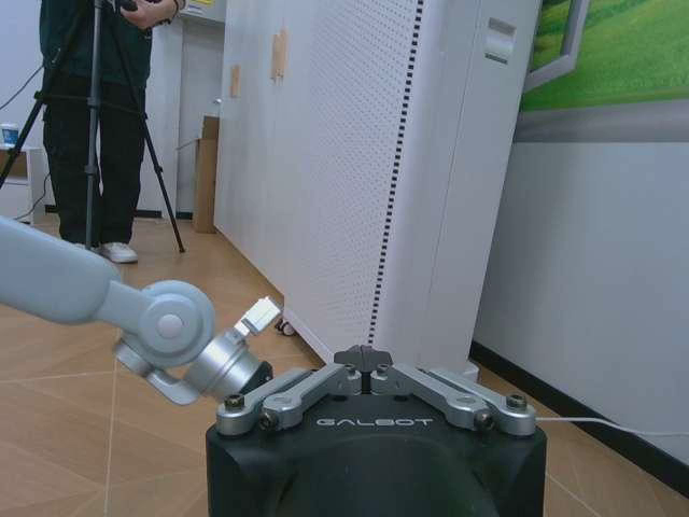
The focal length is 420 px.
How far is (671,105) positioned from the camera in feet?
2.848

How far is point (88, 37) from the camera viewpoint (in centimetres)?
173.9

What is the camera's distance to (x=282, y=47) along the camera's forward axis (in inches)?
61.00

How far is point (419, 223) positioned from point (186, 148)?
9.716 ft

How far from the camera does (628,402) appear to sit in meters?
0.937

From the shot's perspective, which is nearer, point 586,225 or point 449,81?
point 449,81

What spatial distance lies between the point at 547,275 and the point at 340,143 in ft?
2.132

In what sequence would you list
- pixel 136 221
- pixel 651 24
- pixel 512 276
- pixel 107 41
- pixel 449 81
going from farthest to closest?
pixel 136 221
pixel 107 41
pixel 512 276
pixel 651 24
pixel 449 81

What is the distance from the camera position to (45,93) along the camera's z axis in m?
1.723

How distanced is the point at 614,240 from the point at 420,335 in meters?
0.503

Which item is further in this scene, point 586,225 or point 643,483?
point 586,225

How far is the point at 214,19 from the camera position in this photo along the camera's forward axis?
9.962 feet

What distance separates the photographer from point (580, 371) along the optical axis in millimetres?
1041

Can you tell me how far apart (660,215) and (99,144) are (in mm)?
2208

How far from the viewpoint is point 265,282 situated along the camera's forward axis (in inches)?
75.30

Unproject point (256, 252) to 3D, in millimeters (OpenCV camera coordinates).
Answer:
(-369, -41, 1870)

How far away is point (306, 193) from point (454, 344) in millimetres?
587

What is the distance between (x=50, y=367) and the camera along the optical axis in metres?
1.024

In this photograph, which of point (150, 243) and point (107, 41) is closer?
point (107, 41)

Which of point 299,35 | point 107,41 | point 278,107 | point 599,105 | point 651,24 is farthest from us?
point 107,41

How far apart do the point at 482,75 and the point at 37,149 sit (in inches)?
116.38

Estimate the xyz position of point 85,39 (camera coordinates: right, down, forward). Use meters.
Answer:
(-1.060, -0.927, 1.739)

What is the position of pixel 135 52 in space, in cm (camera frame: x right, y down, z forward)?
(-93.2, -95.3, 189.9)
